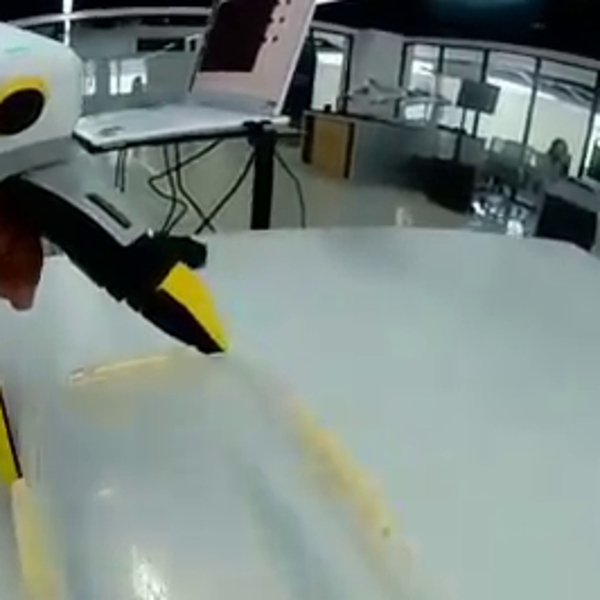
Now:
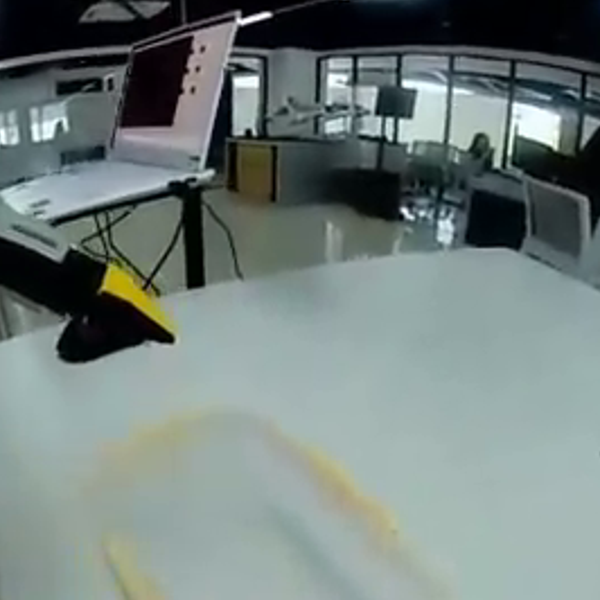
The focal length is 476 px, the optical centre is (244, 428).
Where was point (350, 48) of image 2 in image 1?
[438, 37]
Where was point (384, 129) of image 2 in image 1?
[464, 122]
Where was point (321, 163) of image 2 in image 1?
[398, 147]
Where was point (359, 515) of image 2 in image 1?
[397, 459]
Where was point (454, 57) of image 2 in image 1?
[541, 60]
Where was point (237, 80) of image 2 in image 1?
[322, 55]
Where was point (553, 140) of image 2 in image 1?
out of view
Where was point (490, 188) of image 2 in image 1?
[564, 195]
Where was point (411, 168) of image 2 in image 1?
[487, 164]
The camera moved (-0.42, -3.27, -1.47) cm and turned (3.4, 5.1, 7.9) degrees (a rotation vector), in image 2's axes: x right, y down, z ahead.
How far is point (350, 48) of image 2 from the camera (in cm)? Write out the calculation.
Same point in image 1: (438, 37)
Lens distortion: too large to triangulate
Depth by eye ≈ 465.0 cm
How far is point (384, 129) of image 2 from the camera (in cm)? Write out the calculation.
Same point in image 1: (464, 122)
Lens distortion: too large to triangulate
Depth by eye ≈ 442.4 cm
